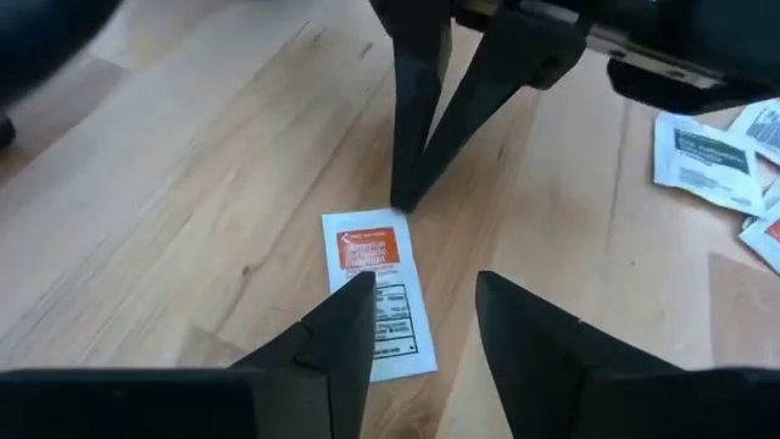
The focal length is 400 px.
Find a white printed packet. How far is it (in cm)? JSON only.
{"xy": [367, 235], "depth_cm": 15.5}
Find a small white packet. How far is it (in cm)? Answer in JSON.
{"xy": [705, 157], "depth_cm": 19.9}
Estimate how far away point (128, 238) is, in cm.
14.1
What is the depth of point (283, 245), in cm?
14.8
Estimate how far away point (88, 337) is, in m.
0.123
